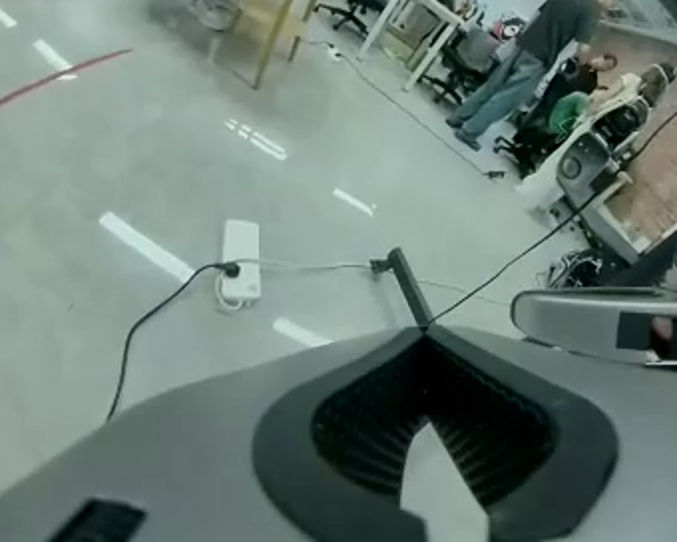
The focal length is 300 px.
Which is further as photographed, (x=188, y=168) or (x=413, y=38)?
(x=413, y=38)

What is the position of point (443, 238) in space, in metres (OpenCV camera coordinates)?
(0.462, -0.136, 1.293)

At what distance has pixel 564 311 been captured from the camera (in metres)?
0.132

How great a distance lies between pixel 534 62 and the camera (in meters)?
1.503

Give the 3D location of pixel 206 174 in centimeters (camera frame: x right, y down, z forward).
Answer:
(-41.7, -27.5, 89.5)

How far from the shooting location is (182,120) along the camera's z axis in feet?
3.105

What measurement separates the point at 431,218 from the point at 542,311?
49.88 inches

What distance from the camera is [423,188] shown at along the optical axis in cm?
145.4

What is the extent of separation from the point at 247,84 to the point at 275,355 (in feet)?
3.832

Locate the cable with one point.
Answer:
[160,307]

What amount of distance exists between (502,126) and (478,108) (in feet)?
3.866

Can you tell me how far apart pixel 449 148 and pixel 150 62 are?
1.872m

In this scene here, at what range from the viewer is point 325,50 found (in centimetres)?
188.4

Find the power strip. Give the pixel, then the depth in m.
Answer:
[235, 266], 0.746 m

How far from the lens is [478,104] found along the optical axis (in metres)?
2.011

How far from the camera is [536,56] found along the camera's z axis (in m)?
1.469

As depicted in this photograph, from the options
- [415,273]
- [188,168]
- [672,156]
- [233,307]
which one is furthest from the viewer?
[672,156]

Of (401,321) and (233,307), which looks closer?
(233,307)

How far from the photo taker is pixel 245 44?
4.563 ft
